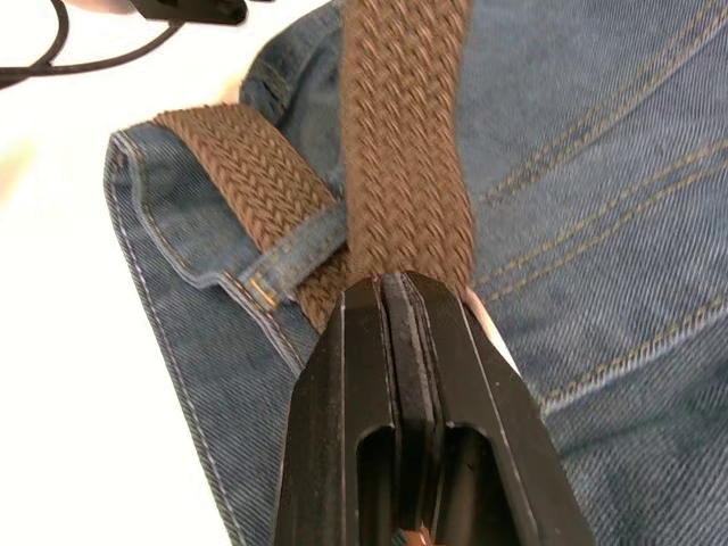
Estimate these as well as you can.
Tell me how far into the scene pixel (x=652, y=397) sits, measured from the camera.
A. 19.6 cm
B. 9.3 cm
B
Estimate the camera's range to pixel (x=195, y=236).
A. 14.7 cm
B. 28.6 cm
A
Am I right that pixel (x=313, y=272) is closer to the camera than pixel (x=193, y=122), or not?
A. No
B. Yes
B
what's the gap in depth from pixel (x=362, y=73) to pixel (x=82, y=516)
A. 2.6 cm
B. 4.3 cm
B
